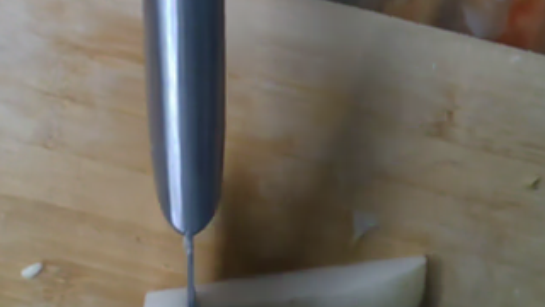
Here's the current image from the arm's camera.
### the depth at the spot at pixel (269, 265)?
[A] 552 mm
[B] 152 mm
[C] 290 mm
[C]

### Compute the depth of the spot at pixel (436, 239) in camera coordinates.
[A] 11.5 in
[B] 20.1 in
[A]

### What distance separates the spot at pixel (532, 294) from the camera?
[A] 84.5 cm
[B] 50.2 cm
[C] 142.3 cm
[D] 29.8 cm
[D]

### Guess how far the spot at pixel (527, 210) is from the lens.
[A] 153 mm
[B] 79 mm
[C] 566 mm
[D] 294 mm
[D]

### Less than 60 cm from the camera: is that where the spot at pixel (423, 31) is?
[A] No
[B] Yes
[B]

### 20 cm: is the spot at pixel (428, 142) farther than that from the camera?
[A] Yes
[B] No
[A]

